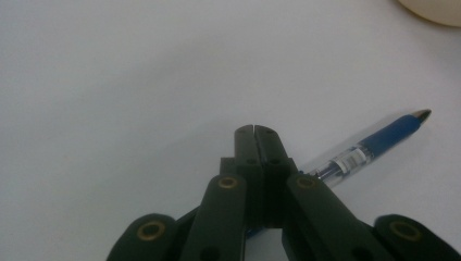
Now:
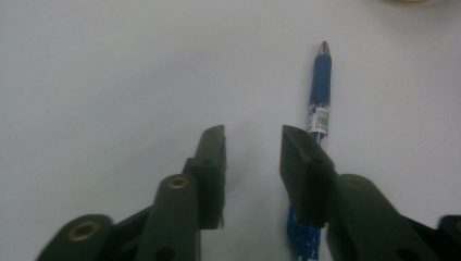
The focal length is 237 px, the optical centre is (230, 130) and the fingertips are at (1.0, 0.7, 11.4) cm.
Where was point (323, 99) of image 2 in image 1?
[372, 147]
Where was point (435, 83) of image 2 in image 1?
out of view
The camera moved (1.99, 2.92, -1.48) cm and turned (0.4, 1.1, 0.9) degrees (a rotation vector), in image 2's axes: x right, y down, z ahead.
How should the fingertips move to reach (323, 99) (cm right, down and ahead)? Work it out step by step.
Same point in image 1: (372, 147)
Lens distortion: small
Corrected for the turn = (372, 147) rotated by (-0.4, -1.1, -0.9) degrees = (366, 146)
Shift in y = 146 - 99 = 47 px
Pixels from centre = 146 - 130 = 16 px
Depth = (focal length × move down - pixels from centre × move ahead) / shift = (237 × 2.92 - 16 × (-1.48)) / 47 = (692.04 - (-23.68)) / 47 = 715.72 / 47 = 15.2 cm
Right of the camera = (x - centre x) × depth / focal length = (323 - 230) × 15.2 / 237 = 6.0 cm
Down from the camera = (y - centre y) × depth / focal length = (99 - 130) × 15.2 / 237 = -2.0 cm
Offset = (right, down, depth) - fingertips = (6.0, -2.0, 15.2) - (1.0, 0.7, 11.4) = (5.0, -2.7, 3.8) cm
Between the fingers? no
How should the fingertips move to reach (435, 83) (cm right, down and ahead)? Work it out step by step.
Same point in image 1: out of view, so can't triangulate
Depth by eye ≈ 16.6 cm
Right of the camera ≈ 14.5 cm
Down from the camera ≈ -3.4 cm
Offset = (right, down, depth) - fingertips = (14.5, -3.4, 16.6) - (1.0, 0.7, 11.4) = (13.5, -4.1, 5.2) cm
Between the fingers? no
